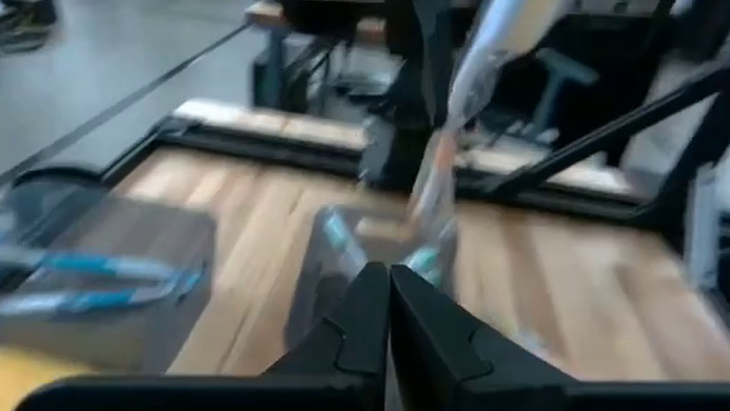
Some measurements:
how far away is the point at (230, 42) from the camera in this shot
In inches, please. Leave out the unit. 162.5
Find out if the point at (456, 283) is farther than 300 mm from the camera yes
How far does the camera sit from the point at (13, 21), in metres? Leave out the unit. 3.602
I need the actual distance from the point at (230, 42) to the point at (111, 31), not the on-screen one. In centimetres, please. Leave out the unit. 106.0
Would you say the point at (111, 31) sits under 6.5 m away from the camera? yes
